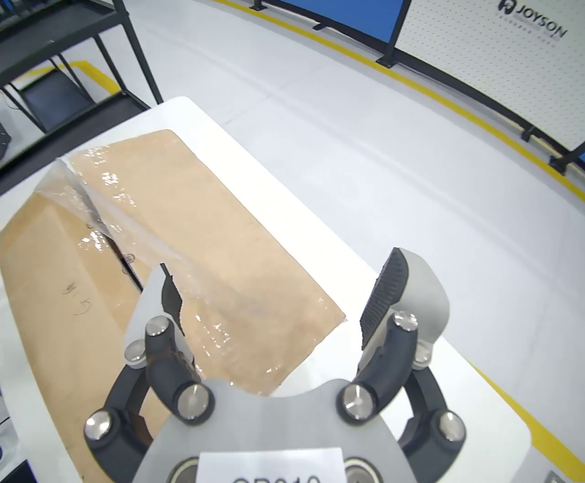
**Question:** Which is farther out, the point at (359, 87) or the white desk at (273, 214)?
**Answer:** point at (359, 87)

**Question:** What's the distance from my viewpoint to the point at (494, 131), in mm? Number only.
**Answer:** 1384

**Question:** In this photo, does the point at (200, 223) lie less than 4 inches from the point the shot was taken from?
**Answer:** Nope

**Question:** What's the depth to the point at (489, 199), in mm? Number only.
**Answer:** 1153

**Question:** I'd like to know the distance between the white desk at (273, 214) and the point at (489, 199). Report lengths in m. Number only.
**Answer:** 1.379

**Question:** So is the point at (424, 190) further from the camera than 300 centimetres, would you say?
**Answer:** Nope

